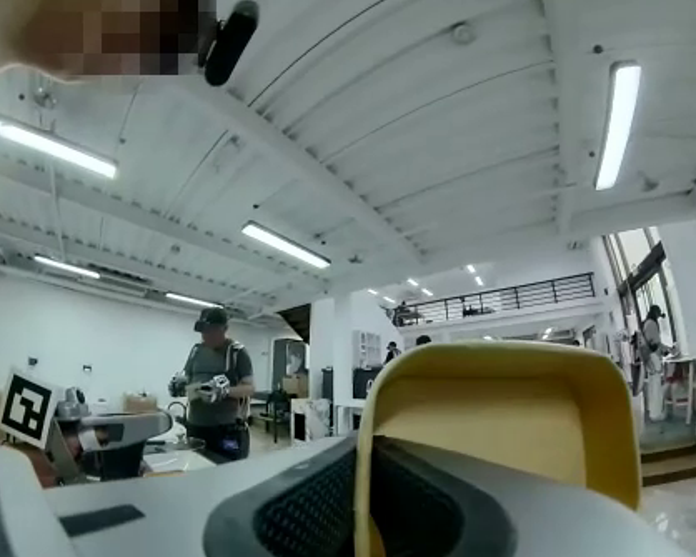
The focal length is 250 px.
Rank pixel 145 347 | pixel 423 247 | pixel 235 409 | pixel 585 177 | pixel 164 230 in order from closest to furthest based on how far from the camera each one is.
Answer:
pixel 235 409
pixel 585 177
pixel 164 230
pixel 423 247
pixel 145 347

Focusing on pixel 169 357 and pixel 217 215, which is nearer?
pixel 217 215

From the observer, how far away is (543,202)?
2.30 m

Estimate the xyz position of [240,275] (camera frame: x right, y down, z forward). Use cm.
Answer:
(-195.7, -7.2, 446.3)

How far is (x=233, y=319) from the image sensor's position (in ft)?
16.86

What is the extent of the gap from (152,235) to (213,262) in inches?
41.86

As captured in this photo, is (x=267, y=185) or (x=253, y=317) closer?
(x=267, y=185)

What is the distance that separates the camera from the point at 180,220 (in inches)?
112.08

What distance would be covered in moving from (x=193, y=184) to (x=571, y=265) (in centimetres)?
650.3

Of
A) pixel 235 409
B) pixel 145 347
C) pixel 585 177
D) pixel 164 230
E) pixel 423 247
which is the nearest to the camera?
pixel 235 409

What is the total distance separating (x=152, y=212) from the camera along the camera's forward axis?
8.598 feet

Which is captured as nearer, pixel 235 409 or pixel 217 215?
pixel 235 409

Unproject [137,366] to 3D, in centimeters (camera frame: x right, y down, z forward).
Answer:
(-437.1, 164.5, 418.3)

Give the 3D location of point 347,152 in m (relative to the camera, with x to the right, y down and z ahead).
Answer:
(-0.017, -1.045, 2.017)

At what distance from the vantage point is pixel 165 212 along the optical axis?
2655 millimetres

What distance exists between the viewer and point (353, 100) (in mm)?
1577

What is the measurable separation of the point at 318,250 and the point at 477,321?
3.98 metres

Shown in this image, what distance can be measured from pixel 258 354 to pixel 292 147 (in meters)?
4.50

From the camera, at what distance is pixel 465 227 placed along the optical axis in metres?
2.93

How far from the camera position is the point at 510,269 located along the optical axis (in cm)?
475.5

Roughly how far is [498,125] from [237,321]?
540.4 centimetres

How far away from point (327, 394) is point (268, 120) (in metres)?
4.00

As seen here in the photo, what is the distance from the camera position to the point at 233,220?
2908 millimetres
